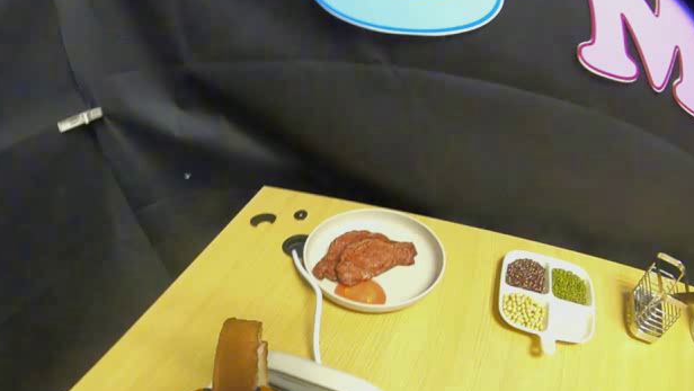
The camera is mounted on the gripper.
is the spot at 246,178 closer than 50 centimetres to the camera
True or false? false
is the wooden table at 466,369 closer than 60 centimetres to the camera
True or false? true
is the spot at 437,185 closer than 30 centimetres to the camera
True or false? false
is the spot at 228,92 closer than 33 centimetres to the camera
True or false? false
